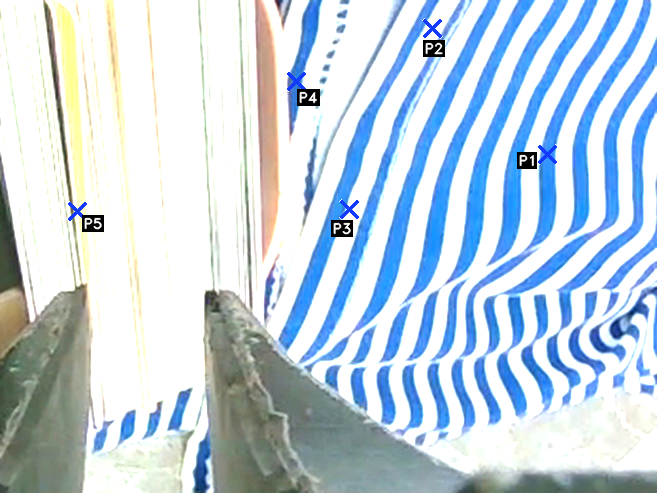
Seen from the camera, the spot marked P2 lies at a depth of 0.221 m.
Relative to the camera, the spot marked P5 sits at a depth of 0.153 m.
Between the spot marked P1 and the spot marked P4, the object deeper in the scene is the spot marked P1.
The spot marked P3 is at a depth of 0.228 m.
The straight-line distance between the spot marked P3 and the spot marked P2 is 0.047 m.
